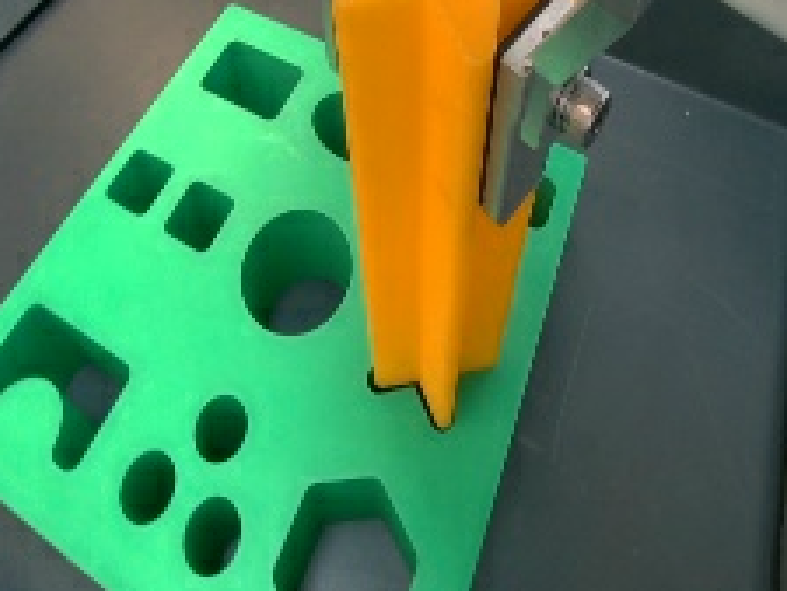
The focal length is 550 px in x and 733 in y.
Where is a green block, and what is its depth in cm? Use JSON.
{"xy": [194, 330], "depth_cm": 24.8}
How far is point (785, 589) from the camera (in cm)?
23.5
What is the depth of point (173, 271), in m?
0.262
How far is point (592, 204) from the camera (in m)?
0.337
